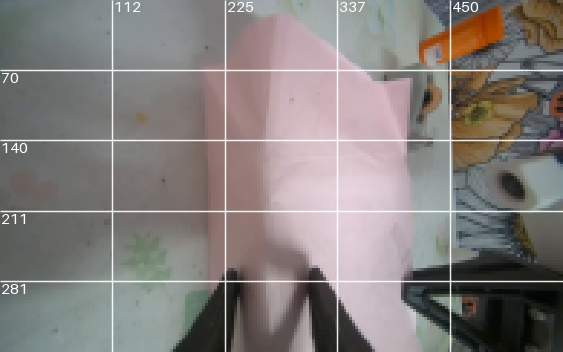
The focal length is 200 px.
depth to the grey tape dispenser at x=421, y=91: 27.4 cm.
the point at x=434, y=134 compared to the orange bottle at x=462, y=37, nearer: The orange bottle at x=462, y=37.
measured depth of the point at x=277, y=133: 7.9 cm.
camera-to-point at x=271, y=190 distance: 8.0 cm.
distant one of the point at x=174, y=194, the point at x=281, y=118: The point at x=174, y=194.
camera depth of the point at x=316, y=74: 8.9 cm.
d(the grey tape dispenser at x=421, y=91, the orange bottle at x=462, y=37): 18.6 cm.
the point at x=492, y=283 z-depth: 12.9 cm.
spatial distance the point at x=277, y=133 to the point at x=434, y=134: 49.6 cm.
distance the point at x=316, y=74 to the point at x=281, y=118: 2.8 cm.
